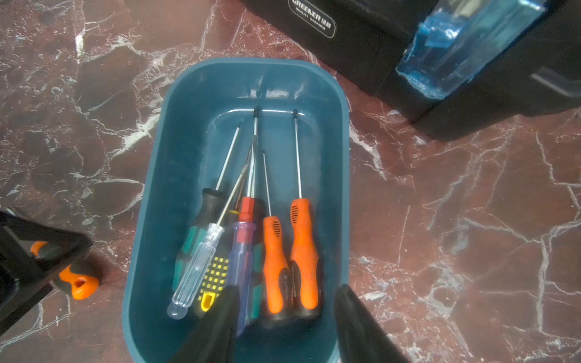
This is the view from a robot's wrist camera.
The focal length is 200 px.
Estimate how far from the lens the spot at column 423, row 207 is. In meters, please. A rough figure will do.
Close to 0.22 m.
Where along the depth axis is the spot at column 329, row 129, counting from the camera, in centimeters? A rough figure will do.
Roughly 21 cm from the viewpoint.
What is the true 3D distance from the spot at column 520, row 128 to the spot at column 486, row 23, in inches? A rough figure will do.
Approximately 8 in.
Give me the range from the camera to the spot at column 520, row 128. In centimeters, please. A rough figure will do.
That's 23 cm.
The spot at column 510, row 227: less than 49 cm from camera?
Yes.
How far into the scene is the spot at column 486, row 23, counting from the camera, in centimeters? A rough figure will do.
Roughly 12 cm from the viewpoint.
